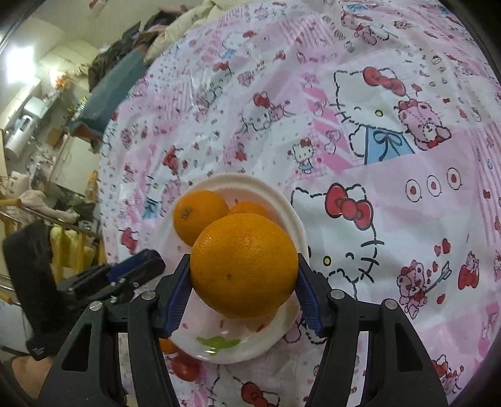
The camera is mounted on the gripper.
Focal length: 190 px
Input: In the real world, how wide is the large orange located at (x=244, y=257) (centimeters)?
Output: 5.9 cm.
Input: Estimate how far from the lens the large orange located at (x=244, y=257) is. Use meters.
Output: 0.093 m.
